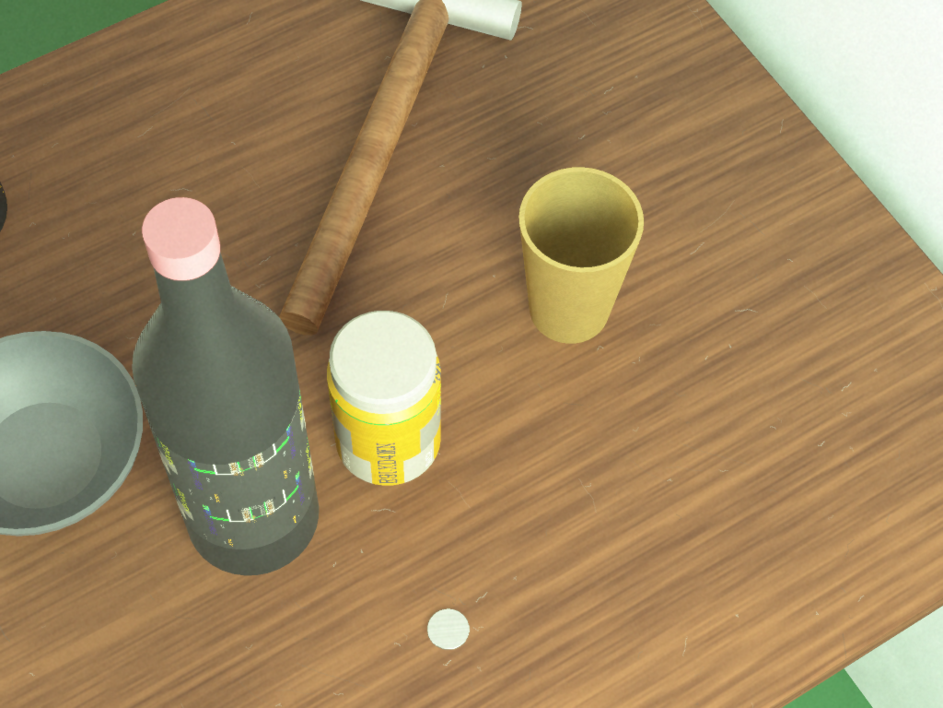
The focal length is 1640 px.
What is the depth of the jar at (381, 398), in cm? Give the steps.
Real size ~ 5.9 cm
Edges: (330, 398), (440, 398)
Size in the image = 440 - 330 = 110 px
Distance from the camera = focal length * real size / size in the image = 1640 * 5.9 / 110 = 88.0 cm
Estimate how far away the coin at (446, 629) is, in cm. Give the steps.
Real size ~ 2.3 cm
Edges: (427, 629), (469, 629)
Size in the image = 469 - 427 = 42 px
Distance from the camera = focal length * real size / size in the image = 1640 * 2.3 / 42 = 89.8 cm
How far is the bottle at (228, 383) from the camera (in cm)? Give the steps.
Real size ~ 7.3 cm
Edges: (141, 399), (296, 372)
Size in the image = sqrt((296 - 141)**2 + (399 - 372)**2) = 157 px
Distance from the camera = focal length * real size / size in the image = 1640 * 7.3 / 157 = 76.3 cm
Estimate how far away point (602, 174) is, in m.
0.935
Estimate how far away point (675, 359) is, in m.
0.994
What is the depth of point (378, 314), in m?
0.882
